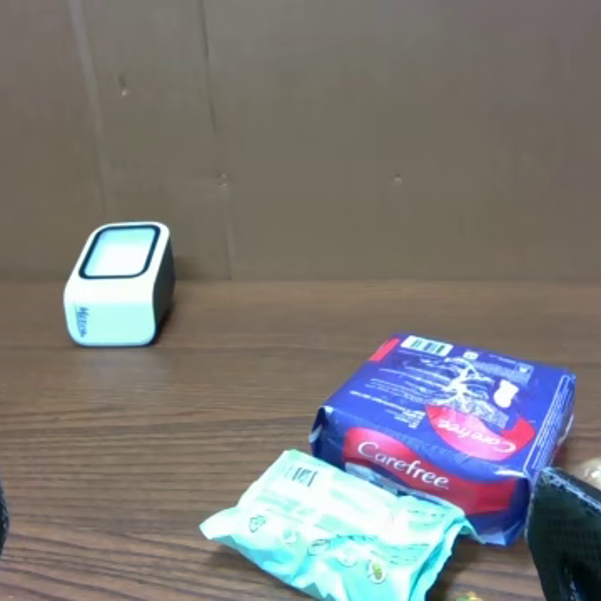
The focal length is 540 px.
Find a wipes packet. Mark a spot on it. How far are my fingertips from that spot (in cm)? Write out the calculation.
Where the fingertips would meet: at (262, 496), depth ≈ 9.5 cm
Wipes packet: at (353, 541), depth ≈ 27.1 cm
Forward = object depth - fingertip depth = 27.1 - 9.5 = 17.6 cm
Right of the fingertips ≈ 4.5 cm
Down from the fingertips ≈ 8.7 cm
Distance = sqrt(forward^2 + right^2 + down^2) = sqrt(17.6^2 + 4.5^2 + 8.7^2) = 20.1 cm
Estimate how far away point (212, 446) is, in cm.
38.6
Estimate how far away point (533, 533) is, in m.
0.093
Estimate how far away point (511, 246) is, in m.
0.579
